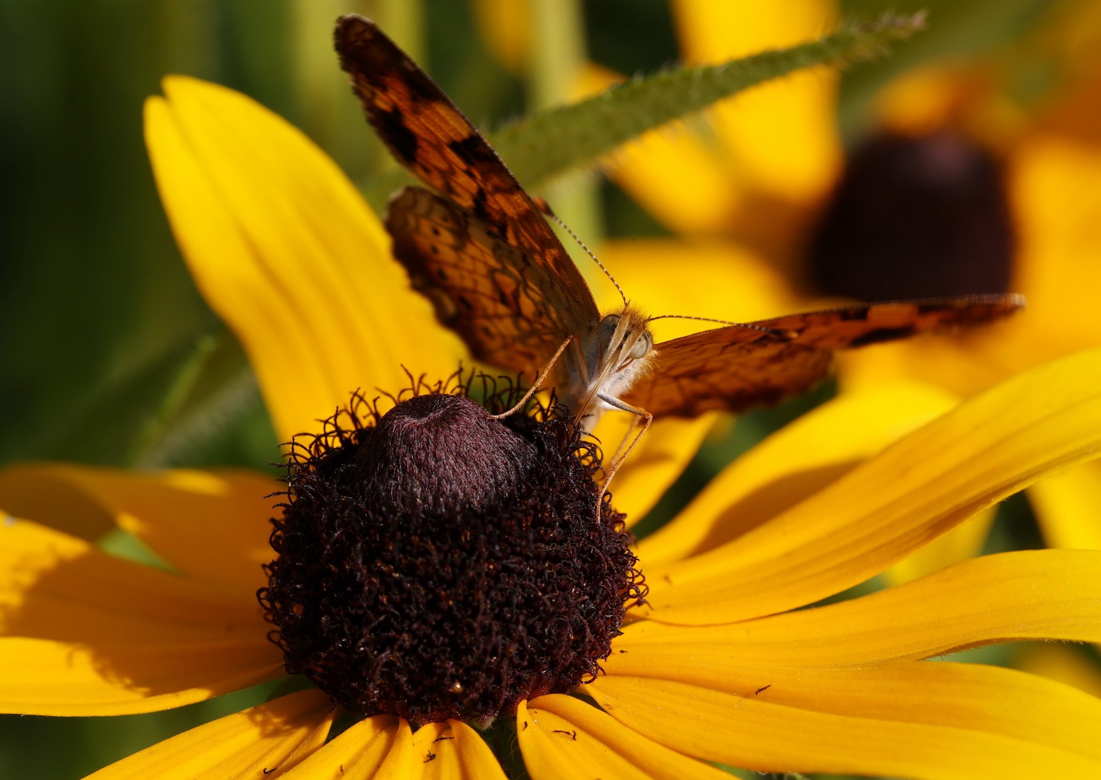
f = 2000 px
Distance of the flower disc florets near (x=445, y=558) from the lens in inches?
3.6 inches.
What would you say the width of the flower disc florets near (x=445, y=558) is in inches?
0.7 inches.
